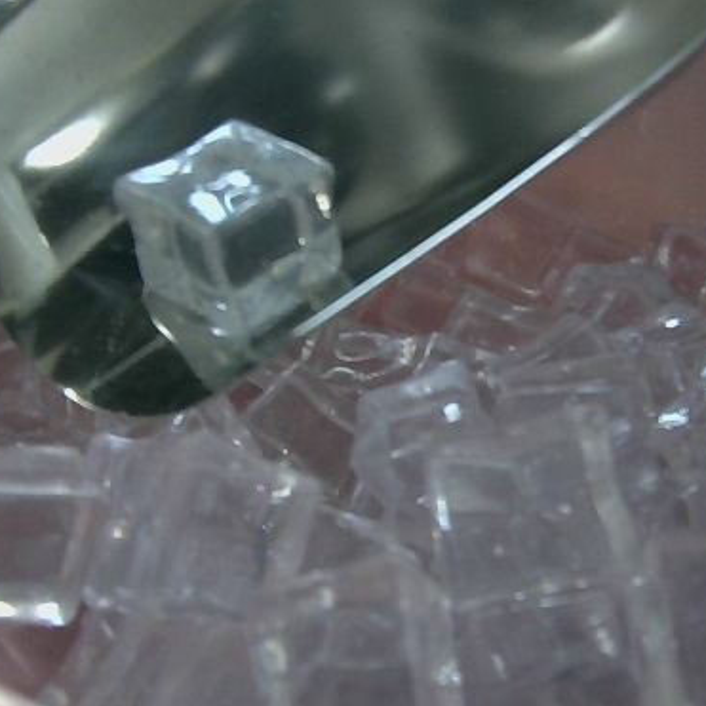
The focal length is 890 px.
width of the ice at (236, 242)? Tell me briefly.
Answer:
To grasp the ice at (236, 242), the gripper must open about 3 centimeters.
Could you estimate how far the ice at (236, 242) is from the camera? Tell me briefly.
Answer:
From the lens, the ice at (236, 242) is about 13 centimeters away.
